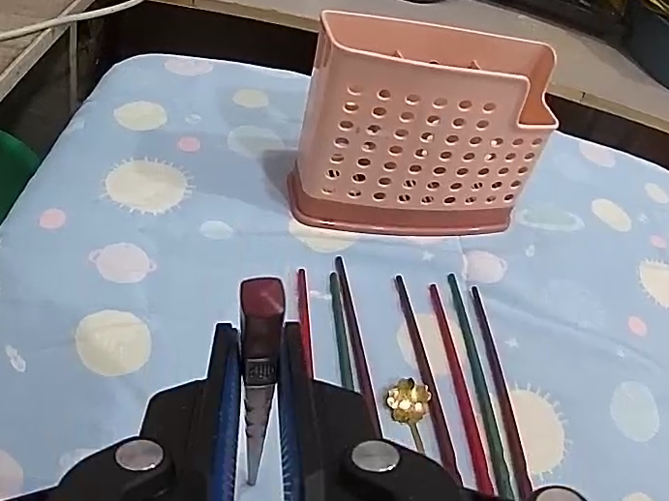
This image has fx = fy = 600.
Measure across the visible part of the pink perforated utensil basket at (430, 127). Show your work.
Physical span ≈ 16.2 cm
Edge pixels: (410, 234), (442, 25)
Span in the image = √((442 - 410)² + (234 - 25)²) = 211 px
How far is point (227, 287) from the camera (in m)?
0.387
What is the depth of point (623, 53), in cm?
79.9
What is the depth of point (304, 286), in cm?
39.7
